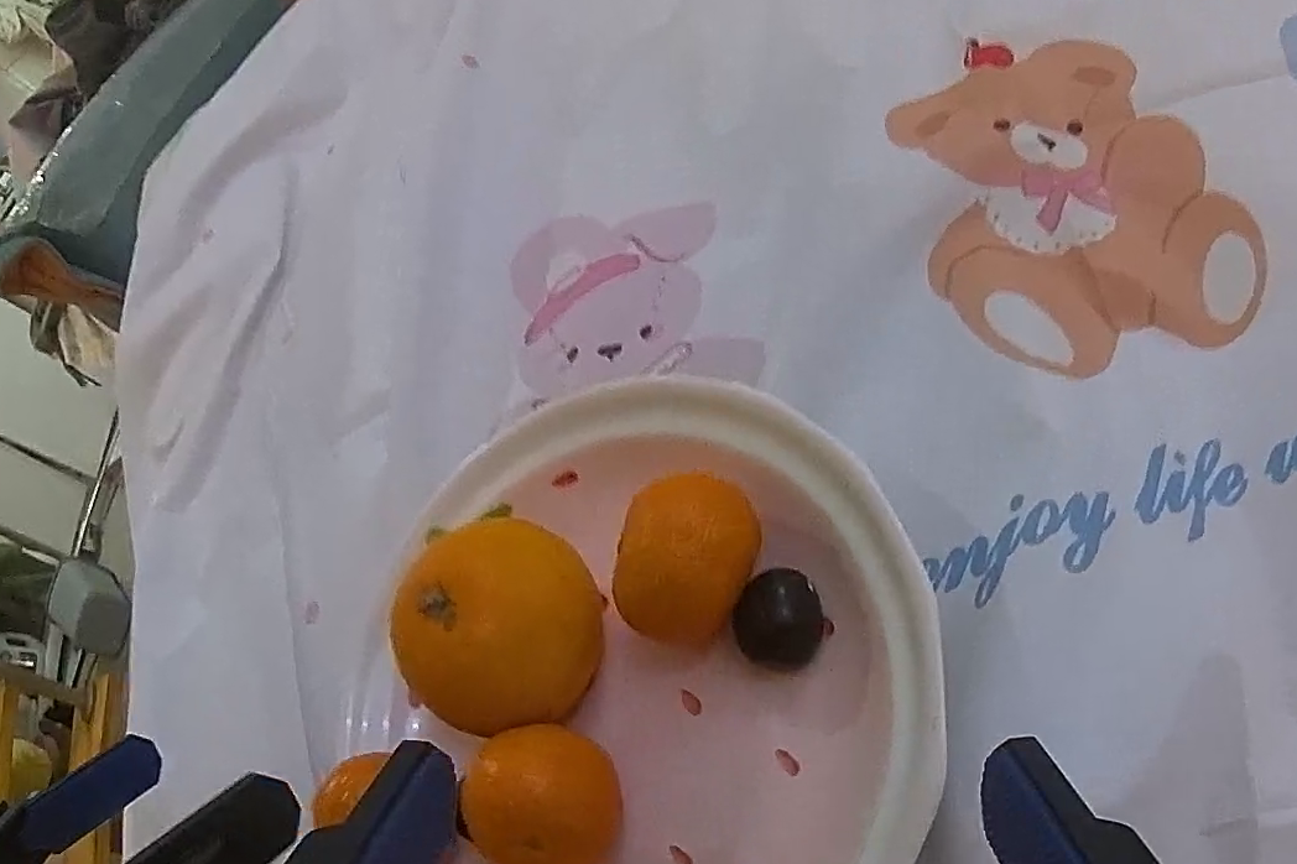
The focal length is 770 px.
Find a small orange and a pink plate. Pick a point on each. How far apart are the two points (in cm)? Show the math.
Small orange: pixel (498, 618), depth ≈ 19.2 cm
Pink plate: pixel (780, 802), depth ≈ 18.7 cm
Gap across the image ≈ 8.7 cm
Depth gap = 19.2 − 18.7 = 0.5 cm
Straight-line distance = √(gap across the image² + depth gap²) = √(8.7² + 0.5²) = 8.7 cm
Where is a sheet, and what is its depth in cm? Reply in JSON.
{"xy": [1219, 165], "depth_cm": 17.3}
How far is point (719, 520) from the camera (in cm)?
19.0
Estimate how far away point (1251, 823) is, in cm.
13.0
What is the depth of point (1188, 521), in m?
0.158
